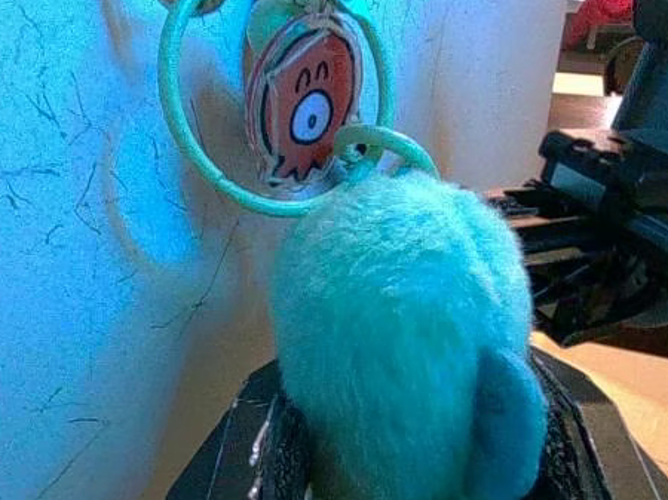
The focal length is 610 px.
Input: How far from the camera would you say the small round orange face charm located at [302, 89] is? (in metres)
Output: Looks like 0.111 m.
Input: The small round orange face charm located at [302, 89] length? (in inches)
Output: Looks like 1.3 in.
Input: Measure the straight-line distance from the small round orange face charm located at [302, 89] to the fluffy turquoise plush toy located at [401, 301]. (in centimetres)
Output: They're about 5.5 cm apart.
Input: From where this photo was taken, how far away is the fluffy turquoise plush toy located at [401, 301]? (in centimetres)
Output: Close to 7.5 cm.
